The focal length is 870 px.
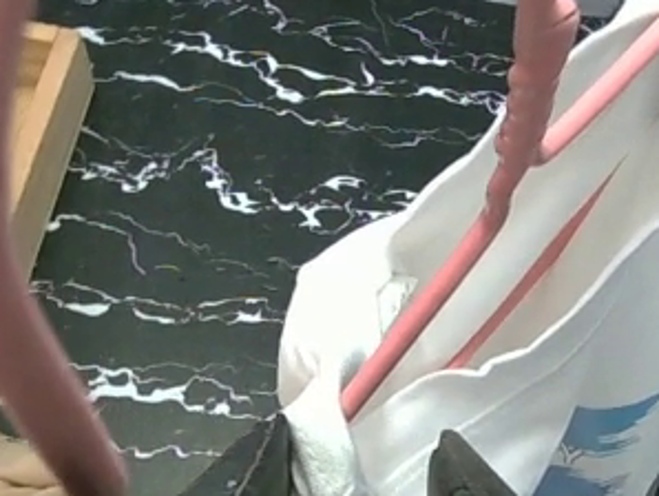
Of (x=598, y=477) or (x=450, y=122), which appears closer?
(x=598, y=477)

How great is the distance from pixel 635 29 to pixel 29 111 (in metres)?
0.497

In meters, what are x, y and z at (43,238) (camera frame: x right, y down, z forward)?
(-0.188, -0.006, 0.581)

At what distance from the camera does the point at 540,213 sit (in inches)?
6.90

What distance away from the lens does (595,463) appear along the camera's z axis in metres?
0.283

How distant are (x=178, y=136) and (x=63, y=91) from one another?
0.083m

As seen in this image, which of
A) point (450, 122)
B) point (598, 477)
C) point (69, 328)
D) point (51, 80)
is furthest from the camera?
point (450, 122)

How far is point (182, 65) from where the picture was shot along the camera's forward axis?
0.677 m

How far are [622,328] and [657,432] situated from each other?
0.070 metres

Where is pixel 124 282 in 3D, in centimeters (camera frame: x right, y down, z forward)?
(-13.1, 2.3, 56.6)

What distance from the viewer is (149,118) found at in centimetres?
64.4

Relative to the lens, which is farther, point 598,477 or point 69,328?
point 69,328

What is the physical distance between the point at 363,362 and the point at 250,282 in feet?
1.370

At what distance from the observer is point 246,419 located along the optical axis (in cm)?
51.7

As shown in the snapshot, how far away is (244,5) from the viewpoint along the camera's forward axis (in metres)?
0.719

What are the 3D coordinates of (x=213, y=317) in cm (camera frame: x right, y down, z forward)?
(-7.4, 4.5, 55.6)

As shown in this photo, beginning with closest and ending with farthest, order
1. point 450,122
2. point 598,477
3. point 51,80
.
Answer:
point 598,477 < point 51,80 < point 450,122

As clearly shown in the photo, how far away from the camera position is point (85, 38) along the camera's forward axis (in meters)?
0.684

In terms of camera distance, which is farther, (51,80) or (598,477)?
(51,80)

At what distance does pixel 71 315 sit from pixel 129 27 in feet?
0.838

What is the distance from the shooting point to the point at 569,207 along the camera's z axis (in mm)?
175

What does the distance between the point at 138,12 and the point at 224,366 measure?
31.7 cm

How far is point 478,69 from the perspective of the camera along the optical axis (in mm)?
699
